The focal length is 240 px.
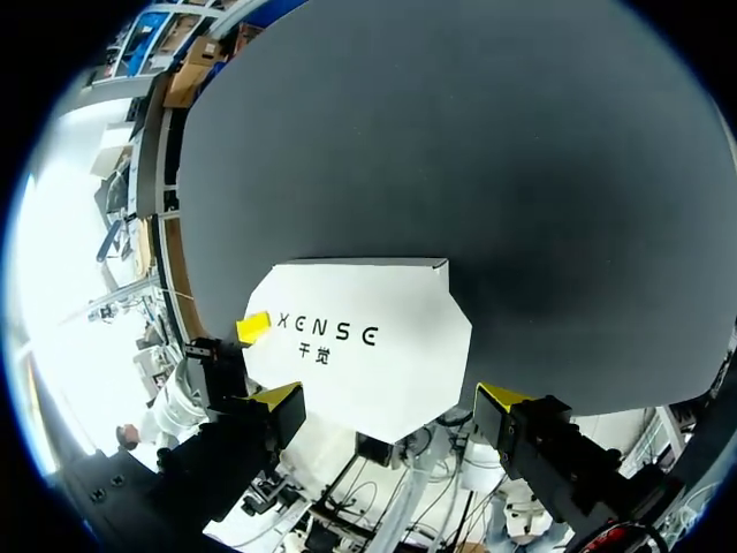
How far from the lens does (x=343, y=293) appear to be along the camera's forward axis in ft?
0.734

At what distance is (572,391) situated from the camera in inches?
7.72

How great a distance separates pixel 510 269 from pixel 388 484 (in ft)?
7.366

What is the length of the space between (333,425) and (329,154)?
76.24 inches

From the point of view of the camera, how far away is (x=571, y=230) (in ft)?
0.535

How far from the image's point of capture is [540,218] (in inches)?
6.85

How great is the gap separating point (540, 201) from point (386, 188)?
14.9 cm

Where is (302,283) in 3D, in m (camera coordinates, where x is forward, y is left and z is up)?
(0.250, 0.090, 0.011)

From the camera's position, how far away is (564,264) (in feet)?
0.572

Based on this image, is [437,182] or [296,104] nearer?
[437,182]

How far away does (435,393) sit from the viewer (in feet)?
0.580

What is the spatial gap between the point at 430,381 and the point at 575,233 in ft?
0.597

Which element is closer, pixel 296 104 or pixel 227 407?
pixel 227 407

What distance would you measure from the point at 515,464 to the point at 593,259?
19.8 cm

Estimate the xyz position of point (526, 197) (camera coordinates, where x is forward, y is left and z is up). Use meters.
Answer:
(0.174, -0.123, 0.085)

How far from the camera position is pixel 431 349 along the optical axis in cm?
18.3

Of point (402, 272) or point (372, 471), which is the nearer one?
point (402, 272)

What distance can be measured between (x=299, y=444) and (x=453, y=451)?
192.7 centimetres

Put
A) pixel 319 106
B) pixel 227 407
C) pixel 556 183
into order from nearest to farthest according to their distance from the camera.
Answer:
pixel 227 407, pixel 556 183, pixel 319 106

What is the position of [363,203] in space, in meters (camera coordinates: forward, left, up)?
(0.243, 0.024, 0.096)

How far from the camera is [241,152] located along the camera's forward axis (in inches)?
12.04

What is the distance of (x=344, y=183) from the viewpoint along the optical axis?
0.246 meters

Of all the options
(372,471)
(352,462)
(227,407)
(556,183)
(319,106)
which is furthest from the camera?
(372,471)
